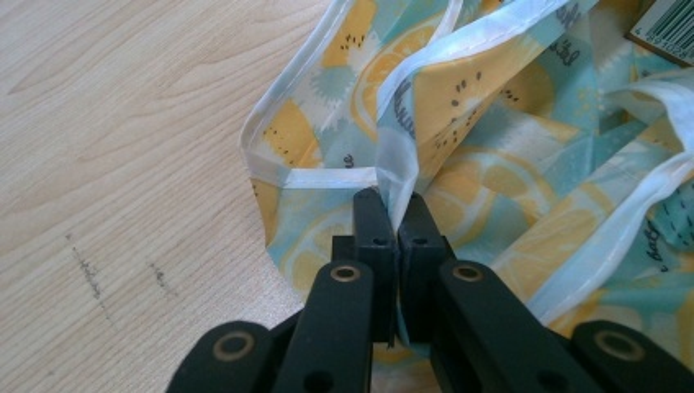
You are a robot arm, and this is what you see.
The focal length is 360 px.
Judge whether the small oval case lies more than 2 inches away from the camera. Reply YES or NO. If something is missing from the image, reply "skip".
skip

How far from the spot at (121,292) is the spot at (544,359)? Report lengths in inches.
5.2

i need the depth for the barcode
Report lengths in inches. If something is missing from the image, reply "skip".
4.8

